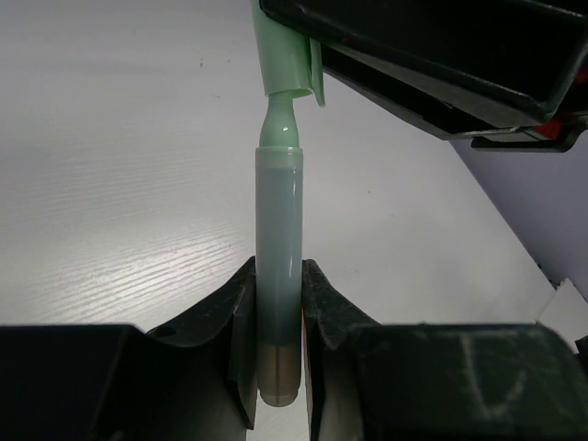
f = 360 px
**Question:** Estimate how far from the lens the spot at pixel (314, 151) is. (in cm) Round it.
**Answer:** 47 cm

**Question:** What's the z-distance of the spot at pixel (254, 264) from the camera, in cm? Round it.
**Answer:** 13 cm

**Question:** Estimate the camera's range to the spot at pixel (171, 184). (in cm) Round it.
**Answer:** 33 cm

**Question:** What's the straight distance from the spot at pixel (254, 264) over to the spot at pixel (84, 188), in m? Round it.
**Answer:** 0.23 m

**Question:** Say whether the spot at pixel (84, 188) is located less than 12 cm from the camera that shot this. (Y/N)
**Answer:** N

